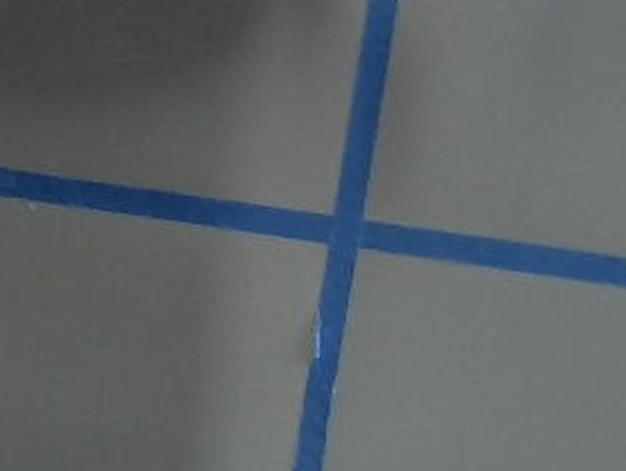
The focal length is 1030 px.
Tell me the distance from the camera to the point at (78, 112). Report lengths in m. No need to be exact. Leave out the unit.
0.35
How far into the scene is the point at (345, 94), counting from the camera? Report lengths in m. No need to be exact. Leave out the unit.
0.35
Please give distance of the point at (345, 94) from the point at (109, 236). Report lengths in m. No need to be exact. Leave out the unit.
0.09
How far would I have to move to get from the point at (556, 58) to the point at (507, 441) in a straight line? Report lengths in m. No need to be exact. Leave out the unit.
0.13
